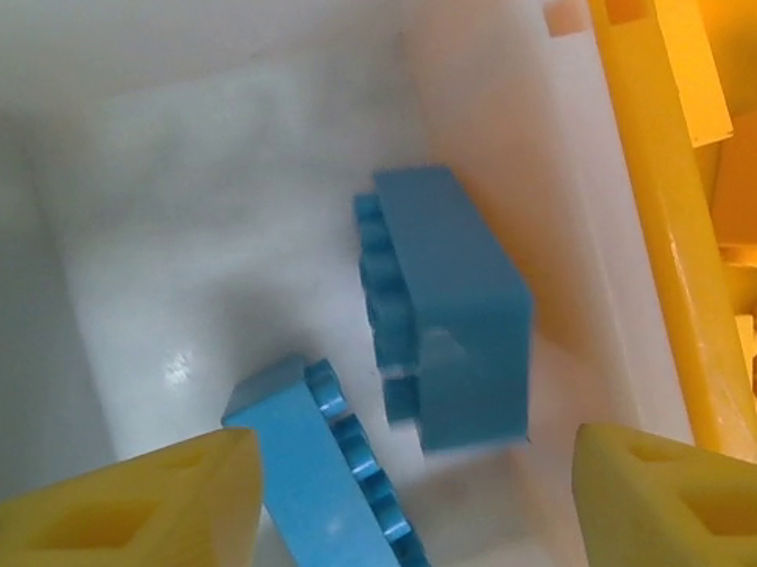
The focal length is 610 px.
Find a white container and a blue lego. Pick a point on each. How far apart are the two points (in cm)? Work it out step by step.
White container: at (167, 57), depth ≈ 13.6 cm
Blue lego: at (350, 538), depth ≈ 12.8 cm
Offset across the image ≈ 11.2 cm
Depth offset = 13.6 − 12.8 = 0.8 cm
Total distance = √(offset across the image² + depth offset²) = √(11.2² + 0.8²) = 11.2 cm
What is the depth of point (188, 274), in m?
0.155
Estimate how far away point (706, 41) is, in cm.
14.4
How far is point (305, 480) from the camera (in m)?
0.127
